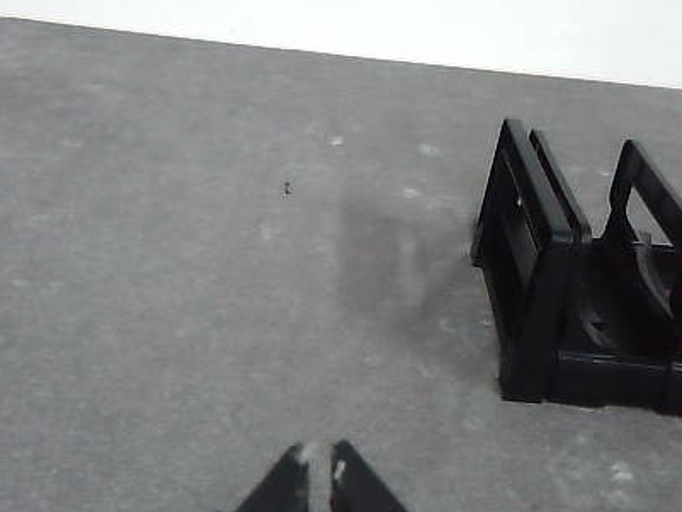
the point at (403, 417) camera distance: 31.6 centimeters
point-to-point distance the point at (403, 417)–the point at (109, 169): 26.5 centimeters
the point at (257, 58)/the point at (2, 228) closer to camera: the point at (2, 228)
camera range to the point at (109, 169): 48.0 centimeters
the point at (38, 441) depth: 28.1 centimeters
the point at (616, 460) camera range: 30.7 centimeters
